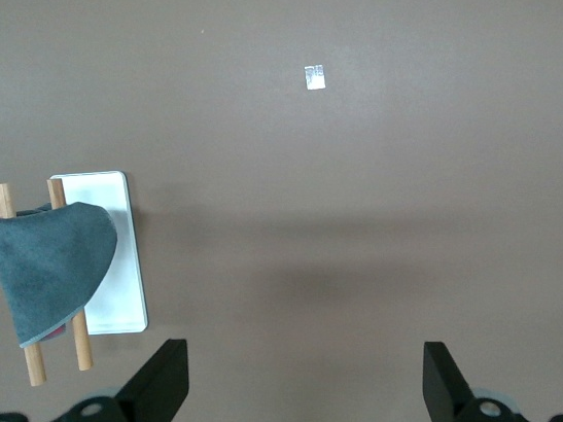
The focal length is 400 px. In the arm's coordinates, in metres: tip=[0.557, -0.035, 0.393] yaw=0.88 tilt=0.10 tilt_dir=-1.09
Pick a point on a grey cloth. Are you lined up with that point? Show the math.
Grey cloth: at (58, 250)
Going straight down, the gripper lands at: (336, 191)
Offset right in the picture: about -0.313 m
Offset up in the picture: about -0.042 m
Picture right, in the arm's axes = (cos(yaw), sin(yaw)) = (cos(0.88), sin(0.88)) = (0.637, 0.771)
Picture up, in the arm's axes = (-sin(yaw), cos(yaw)) = (-0.771, 0.637)
Move = offset right * picture right + offset up * picture up = -0.313 * (0.637, 0.771) + (-0.042) * (-0.771, 0.637) = (-0.167, -0.268) m
Goal = tip + move = (0.557, -0.035) + (-0.167, -0.268) = (0.390, -0.303) m
Distance to move = sqrt((-0.167)^2 + (-0.268)^2) = 0.316 m
Lined up (within 0.02 m)? 0.316 >= 0.02, so no
